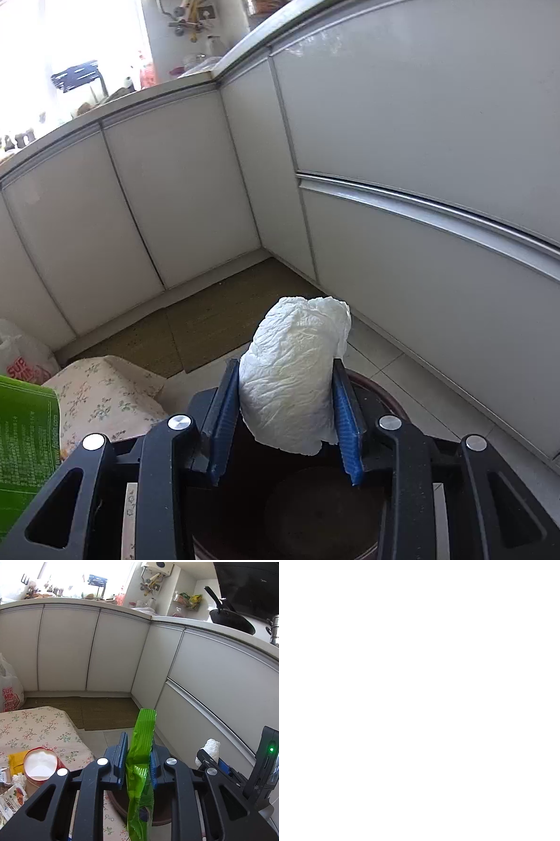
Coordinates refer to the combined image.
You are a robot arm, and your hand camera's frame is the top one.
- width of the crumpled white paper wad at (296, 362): 34 mm.
